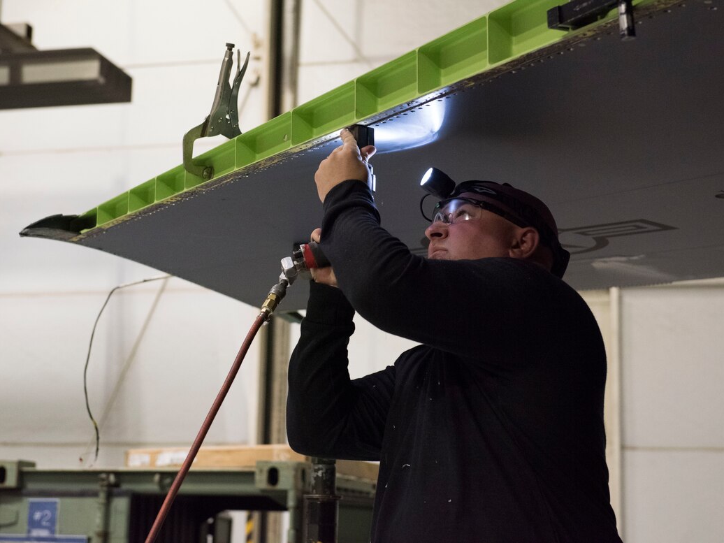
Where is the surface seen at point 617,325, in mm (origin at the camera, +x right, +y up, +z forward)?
(1953, -411, 6773)

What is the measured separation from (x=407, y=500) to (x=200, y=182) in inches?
51.4

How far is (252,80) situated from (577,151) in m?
5.66

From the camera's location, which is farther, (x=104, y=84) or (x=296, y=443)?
(x=104, y=84)

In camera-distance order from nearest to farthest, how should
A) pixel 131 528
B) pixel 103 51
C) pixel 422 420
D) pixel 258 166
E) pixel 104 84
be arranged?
pixel 422 420, pixel 258 166, pixel 131 528, pixel 104 84, pixel 103 51

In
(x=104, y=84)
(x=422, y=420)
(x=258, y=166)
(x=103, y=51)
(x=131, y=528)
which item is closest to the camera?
(x=422, y=420)

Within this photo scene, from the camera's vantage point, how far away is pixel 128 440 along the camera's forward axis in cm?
766

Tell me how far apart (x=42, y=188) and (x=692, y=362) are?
5806 millimetres

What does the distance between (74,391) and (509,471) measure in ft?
21.5

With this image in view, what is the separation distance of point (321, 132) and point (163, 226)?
3.42 feet

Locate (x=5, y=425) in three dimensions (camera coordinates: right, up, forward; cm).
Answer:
(-319, -138, 796)

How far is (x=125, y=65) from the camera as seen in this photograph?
819 cm

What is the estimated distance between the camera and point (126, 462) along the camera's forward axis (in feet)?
16.4

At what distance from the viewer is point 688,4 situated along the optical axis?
1677 millimetres

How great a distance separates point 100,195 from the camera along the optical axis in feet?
26.4

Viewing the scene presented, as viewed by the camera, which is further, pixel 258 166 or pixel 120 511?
pixel 120 511

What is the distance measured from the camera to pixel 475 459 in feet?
6.66

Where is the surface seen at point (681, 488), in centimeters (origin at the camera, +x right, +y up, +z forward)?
(236, -160, 652)

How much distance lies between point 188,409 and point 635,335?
3.74 meters

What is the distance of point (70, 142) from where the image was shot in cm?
819

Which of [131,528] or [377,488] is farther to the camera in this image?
[131,528]

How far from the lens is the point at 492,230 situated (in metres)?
2.30

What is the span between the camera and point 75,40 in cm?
841
